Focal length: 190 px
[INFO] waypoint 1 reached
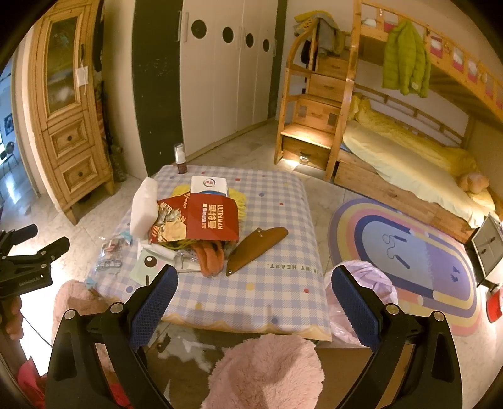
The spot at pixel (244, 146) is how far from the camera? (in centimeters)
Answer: Depth: 183.3 centimetres.
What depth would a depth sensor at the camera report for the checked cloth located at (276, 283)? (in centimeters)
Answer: It's 31.7 centimetres away.
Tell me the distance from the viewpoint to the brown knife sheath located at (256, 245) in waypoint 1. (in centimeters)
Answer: It's 36.2 centimetres away.
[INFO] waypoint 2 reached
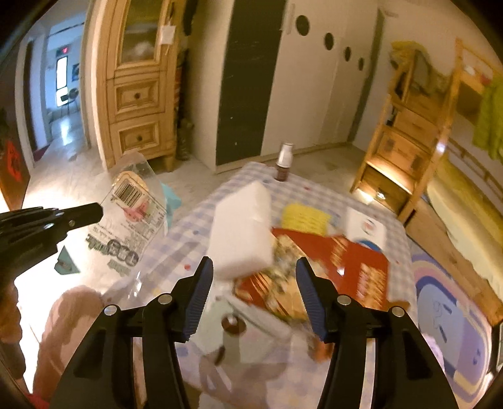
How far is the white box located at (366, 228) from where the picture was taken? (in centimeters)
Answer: Roughly 17.8 centimetres.
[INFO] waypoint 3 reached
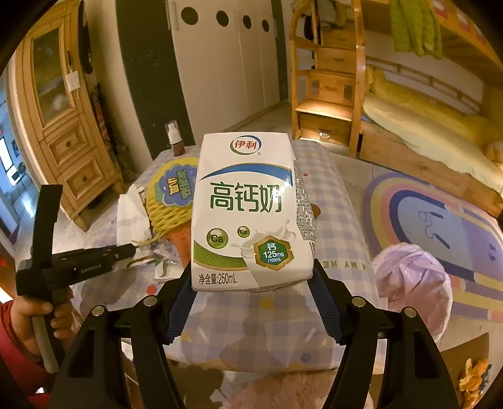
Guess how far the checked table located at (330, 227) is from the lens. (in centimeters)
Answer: Its depth is about 25.1 centimetres.
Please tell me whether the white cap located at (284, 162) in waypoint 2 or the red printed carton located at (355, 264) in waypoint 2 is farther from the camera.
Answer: Probably the white cap.
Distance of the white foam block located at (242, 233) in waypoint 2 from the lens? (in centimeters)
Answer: I'd say 18.1 centimetres.
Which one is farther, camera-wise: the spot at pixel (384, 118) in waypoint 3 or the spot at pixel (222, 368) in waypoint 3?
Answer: It's the spot at pixel (384, 118) in waypoint 3.
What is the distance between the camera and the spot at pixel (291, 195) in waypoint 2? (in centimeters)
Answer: Estimated at 40.5 centimetres.
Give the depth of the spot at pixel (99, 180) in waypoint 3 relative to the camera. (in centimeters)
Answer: It's roughly 91.8 centimetres from the lens.
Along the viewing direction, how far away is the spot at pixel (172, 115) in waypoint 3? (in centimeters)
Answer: Maybe 107.4 centimetres.
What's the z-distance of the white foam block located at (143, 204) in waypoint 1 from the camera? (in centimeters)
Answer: I'd estimate 29.9 centimetres.
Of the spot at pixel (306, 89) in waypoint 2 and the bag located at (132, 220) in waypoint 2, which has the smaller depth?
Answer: The bag located at (132, 220) in waypoint 2 is the nearer one.
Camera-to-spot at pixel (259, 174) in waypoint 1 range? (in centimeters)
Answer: Looks like 59.2 centimetres.
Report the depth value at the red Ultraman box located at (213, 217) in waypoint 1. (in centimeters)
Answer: Its depth is about 29.9 centimetres.
